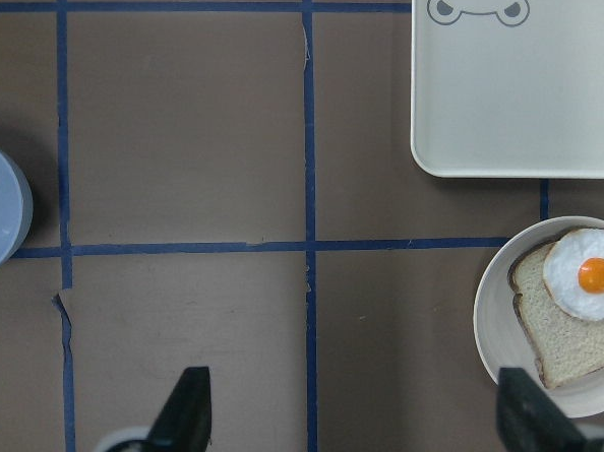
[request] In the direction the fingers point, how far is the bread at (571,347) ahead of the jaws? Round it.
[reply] 30 cm
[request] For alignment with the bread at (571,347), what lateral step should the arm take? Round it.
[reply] right: 24 cm
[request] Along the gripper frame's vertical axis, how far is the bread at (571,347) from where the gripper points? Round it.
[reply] down: 11 cm
